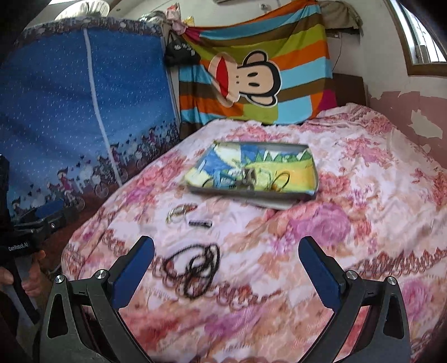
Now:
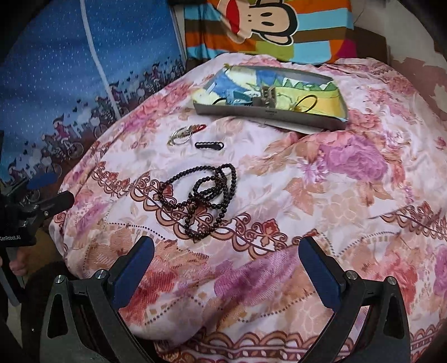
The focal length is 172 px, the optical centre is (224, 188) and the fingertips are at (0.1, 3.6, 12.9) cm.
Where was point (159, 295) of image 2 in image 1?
[168, 333]
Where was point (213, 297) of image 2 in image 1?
[204, 334]
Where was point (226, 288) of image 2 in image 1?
[213, 329]
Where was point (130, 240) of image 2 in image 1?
[144, 298]
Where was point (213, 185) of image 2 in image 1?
[203, 260]
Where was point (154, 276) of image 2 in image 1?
[164, 322]
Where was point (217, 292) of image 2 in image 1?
[206, 332]
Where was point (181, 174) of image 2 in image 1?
[179, 251]
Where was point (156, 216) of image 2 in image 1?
[162, 282]
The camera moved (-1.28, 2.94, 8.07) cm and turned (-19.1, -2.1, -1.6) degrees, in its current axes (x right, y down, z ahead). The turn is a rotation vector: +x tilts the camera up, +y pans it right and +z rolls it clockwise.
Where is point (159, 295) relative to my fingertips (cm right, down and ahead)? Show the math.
Same point in image 1: (168, 333)
Lens distortion: too large to triangulate
Estimated depth ~ 11.4 cm
Right of the camera ~ -5.4 cm
Down from the camera ~ 8.8 cm
Offset = (right, down, depth) - fingertips = (-5.4, 8.8, 11.4) - (0.1, 3.6, 12.9) = (-5.5, 5.2, -1.5) cm
Is that point where the fingertips would close? no
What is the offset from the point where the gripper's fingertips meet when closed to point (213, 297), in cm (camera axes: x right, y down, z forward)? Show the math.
Same point in image 1: (204, 334)
Lens distortion: too large to triangulate
Estimated depth ~ 11.3 cm
Right of the camera ~ -0.9 cm
Down from the camera ~ 8.4 cm
Offset = (right, down, depth) - fingertips = (-0.9, 8.4, 11.3) - (0.1, 3.6, 12.9) = (-1.0, 4.8, -1.6) cm
Is that point where the fingertips would close? no
